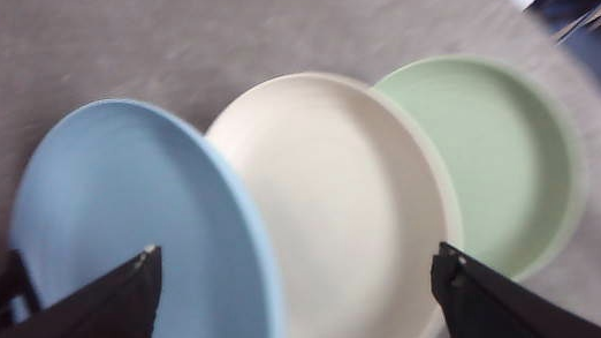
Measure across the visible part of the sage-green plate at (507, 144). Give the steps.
Physical size ~ 18.2 cm
Opposite edges: (445, 56), (553, 254)
Size in the image = sqrt((553 - 445)**2 + (254 - 56)**2) = 226 px
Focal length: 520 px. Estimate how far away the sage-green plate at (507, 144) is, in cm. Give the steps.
Depth = focal length * physical size / size in the image = 520 * 18.2 / 226 = 41.9 cm
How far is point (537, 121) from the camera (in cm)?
43.3
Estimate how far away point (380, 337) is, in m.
0.322
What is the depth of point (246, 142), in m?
0.384
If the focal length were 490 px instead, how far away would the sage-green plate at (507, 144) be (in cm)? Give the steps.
Depth = focal length * physical size / size in the image = 490 * 18.2 / 226 = 39.5 cm
